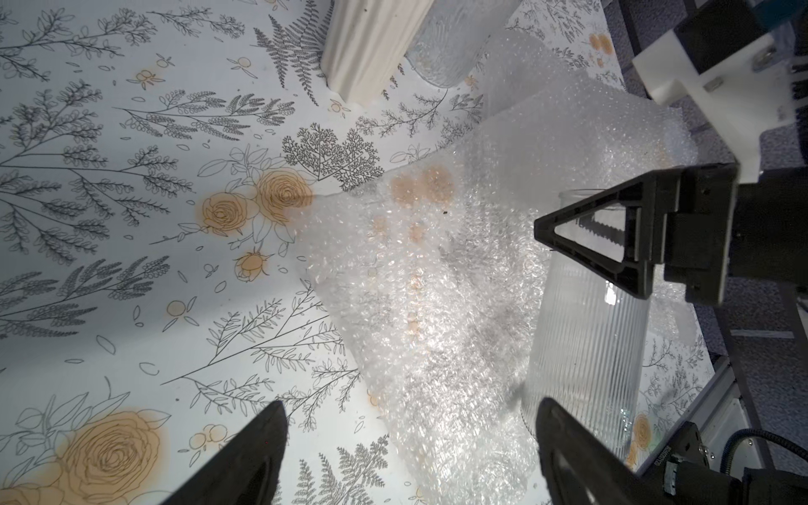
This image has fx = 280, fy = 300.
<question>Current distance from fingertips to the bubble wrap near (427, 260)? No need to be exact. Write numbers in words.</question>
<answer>Eighteen centimetres.</answer>
